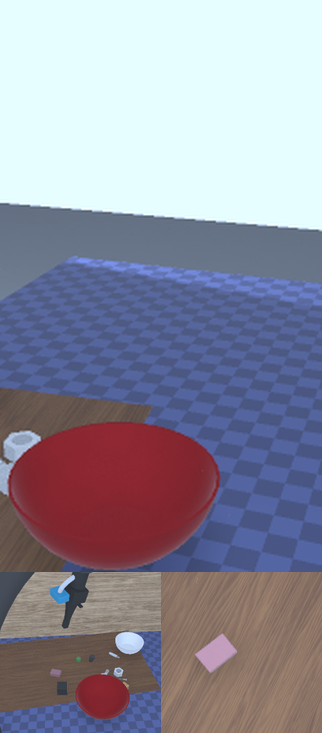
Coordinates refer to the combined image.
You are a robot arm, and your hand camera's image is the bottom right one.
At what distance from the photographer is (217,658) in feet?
0.955

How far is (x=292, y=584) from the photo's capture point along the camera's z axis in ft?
1.064

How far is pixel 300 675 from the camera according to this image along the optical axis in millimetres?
308

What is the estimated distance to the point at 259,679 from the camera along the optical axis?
305 millimetres

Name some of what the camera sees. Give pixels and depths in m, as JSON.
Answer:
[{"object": "block", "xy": [215, 653], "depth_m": 0.292}]

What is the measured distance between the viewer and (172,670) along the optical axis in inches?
11.89

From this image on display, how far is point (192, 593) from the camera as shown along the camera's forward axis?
0.316 m

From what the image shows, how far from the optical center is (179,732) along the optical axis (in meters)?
0.292
